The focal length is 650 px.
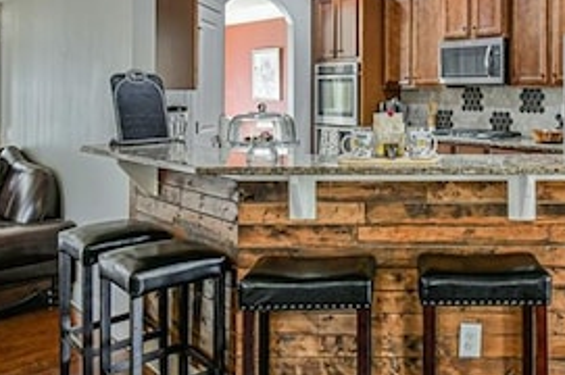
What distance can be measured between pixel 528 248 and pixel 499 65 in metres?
3.23

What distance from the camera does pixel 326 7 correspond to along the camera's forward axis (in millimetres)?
6689

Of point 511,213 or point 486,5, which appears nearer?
point 511,213

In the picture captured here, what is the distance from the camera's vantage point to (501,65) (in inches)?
207

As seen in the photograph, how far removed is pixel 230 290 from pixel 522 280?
116 centimetres

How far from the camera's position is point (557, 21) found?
4834 mm

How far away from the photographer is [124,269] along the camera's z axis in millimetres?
2573

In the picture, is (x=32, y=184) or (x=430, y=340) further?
(x=32, y=184)

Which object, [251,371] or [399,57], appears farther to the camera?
[399,57]

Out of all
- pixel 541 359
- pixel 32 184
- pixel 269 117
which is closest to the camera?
pixel 541 359

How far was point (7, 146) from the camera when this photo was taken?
5.44m

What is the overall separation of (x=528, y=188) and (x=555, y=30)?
3.14 metres

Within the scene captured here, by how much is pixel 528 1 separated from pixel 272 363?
384 centimetres

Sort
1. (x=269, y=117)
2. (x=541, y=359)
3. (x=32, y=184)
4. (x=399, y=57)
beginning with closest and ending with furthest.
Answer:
(x=541, y=359), (x=269, y=117), (x=32, y=184), (x=399, y=57)

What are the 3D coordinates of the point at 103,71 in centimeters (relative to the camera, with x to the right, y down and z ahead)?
(-105, -72, 412)

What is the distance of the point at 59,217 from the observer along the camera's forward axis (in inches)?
188

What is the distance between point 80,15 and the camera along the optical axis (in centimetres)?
437

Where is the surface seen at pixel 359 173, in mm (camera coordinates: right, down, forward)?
(273, -49, 2241)

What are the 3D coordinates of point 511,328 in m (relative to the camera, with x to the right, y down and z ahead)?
(0.91, 0.55, 2.52)

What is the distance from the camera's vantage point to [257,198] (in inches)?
101

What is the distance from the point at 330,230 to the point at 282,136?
740 mm

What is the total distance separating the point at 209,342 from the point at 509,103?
13.1 ft

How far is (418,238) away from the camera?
251 centimetres
